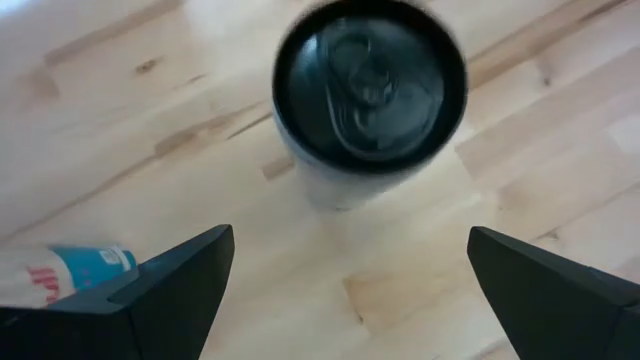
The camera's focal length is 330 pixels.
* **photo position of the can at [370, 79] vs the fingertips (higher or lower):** higher
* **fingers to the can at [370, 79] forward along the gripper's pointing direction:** 0.01 metres
